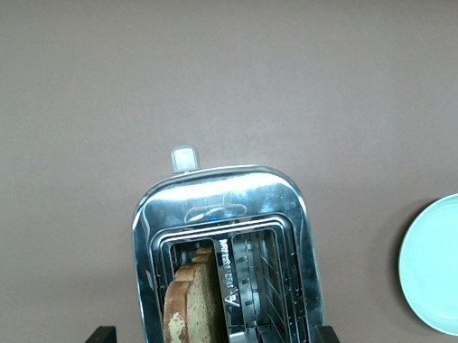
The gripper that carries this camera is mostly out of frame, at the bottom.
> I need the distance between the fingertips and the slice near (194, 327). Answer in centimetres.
about 10.5 centimetres
